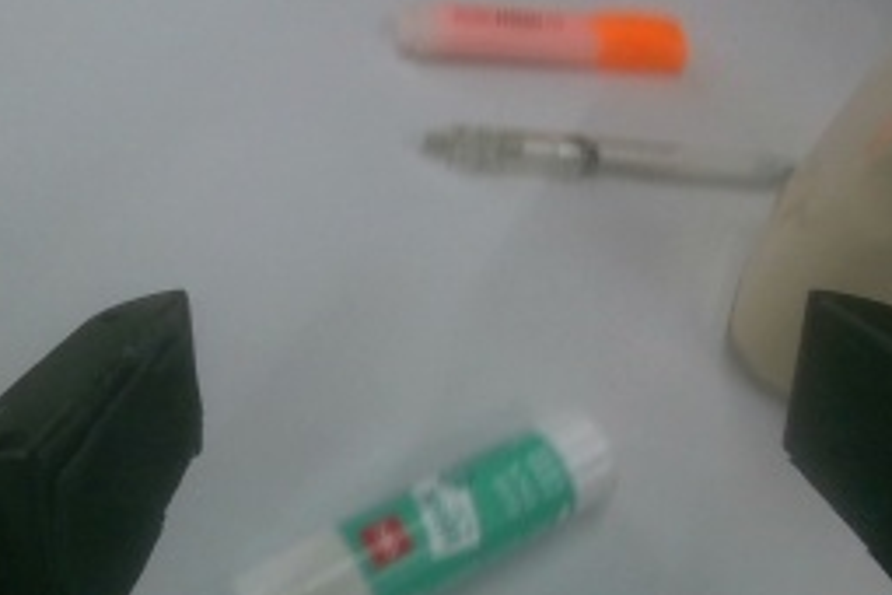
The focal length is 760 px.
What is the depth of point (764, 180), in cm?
28.5
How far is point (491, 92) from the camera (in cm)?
29.6
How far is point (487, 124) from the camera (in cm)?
28.7
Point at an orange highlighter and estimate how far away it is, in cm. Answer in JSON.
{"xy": [620, 40], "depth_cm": 30.5}
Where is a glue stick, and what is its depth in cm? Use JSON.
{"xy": [369, 572], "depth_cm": 16.8}
